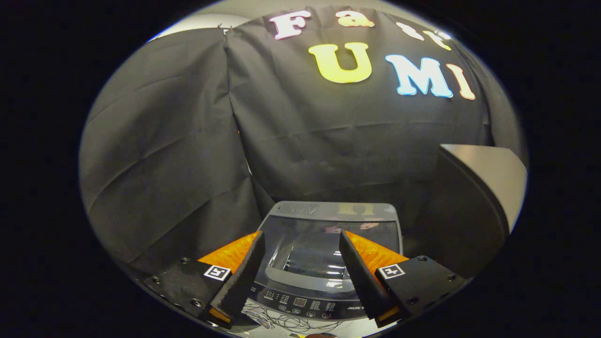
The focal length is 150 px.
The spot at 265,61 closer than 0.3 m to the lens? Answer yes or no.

No

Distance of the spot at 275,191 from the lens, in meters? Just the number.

0.584

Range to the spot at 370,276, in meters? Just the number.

0.061

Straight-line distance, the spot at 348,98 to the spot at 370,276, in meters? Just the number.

0.512

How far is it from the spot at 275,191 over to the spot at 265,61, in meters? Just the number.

0.557

